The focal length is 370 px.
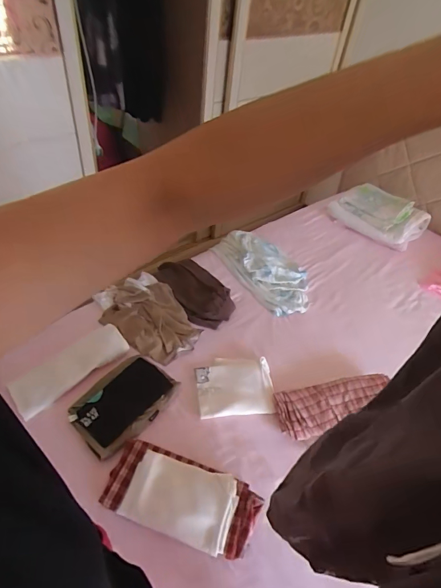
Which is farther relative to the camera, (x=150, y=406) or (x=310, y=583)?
(x=150, y=406)

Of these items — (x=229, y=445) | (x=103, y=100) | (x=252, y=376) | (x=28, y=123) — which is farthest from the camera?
(x=103, y=100)

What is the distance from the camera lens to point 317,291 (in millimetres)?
1463

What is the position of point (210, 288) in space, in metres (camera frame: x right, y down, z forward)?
(-0.037, -0.020, 1.385)

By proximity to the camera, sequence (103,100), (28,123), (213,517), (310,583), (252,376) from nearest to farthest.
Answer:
(310,583), (213,517), (252,376), (28,123), (103,100)

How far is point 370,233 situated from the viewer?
169.5 cm

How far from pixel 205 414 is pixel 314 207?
3.965 ft

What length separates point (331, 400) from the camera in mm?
1081

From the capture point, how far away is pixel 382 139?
0.217 m

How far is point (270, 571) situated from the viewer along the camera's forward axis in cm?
81.1

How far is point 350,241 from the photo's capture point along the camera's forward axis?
5.526 ft

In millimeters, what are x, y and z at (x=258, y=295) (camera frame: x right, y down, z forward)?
(144, 8, 1424)

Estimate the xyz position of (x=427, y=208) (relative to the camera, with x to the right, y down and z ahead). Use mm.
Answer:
(1018, -421, 1835)

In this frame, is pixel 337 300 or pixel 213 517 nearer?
pixel 213 517

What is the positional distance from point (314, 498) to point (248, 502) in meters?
0.362

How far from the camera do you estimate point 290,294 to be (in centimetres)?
139.9

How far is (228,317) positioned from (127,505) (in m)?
0.654

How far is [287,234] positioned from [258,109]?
4.906 ft

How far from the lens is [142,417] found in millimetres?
1022

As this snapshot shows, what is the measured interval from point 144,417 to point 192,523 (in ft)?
0.951

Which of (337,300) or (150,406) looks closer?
(150,406)

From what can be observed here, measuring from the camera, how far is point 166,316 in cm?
128.3

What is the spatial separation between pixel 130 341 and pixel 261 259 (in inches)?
24.13
